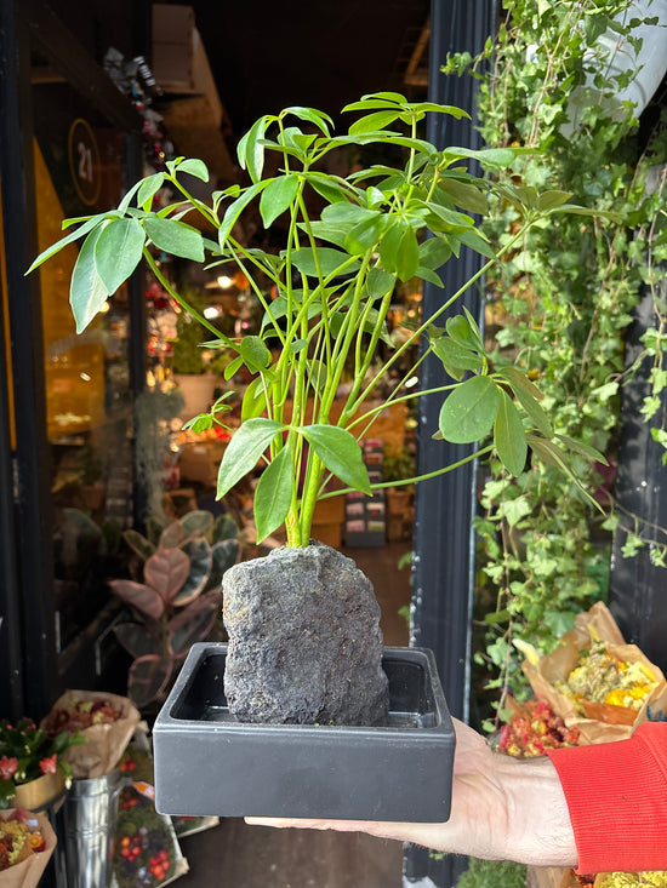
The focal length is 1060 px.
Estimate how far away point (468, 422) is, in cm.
68.5
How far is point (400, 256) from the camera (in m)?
0.663
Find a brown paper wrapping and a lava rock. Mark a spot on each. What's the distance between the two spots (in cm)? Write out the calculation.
Brown paper wrapping: pixel (100, 735), depth ≈ 167.2 cm
Lava rock: pixel (303, 641), depth ≈ 78.1 cm
Offset across the image ≈ 46.8 cm
Depth offset = 167.2 - 78.1 = 89.1 cm
Straight-line distance = √(offset across the image² + depth offset²) = √(46.8² + 89.1²) = 100.6 cm
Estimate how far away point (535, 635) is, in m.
1.398
